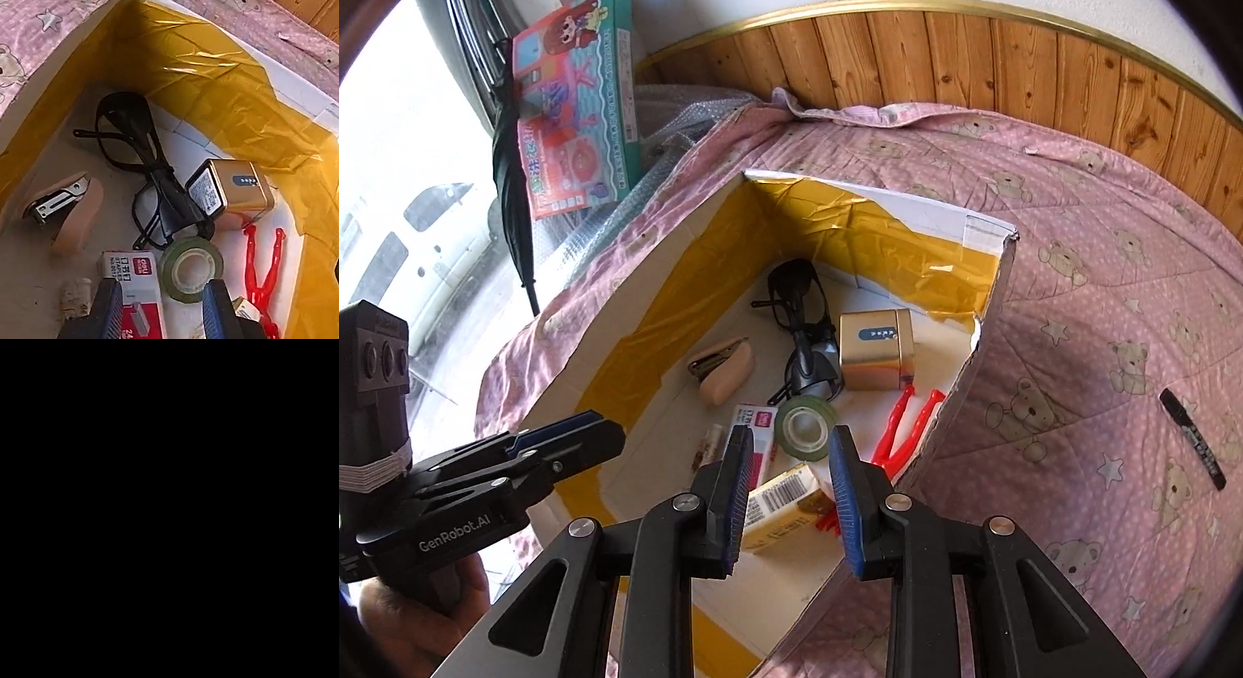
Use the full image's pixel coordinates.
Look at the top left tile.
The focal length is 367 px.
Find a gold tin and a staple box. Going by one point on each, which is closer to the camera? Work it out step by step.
Gold tin: pixel (229, 191), depth ≈ 26.9 cm
Staple box: pixel (137, 309), depth ≈ 22.7 cm
Comparison: 22.7 < 26.9
Closer to the camera: staple box
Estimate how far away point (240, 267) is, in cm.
29.0
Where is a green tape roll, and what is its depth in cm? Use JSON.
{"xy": [190, 268], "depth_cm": 25.3}
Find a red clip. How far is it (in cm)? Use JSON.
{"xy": [266, 294], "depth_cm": 26.8}
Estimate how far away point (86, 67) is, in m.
0.258
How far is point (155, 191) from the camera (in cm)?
29.7
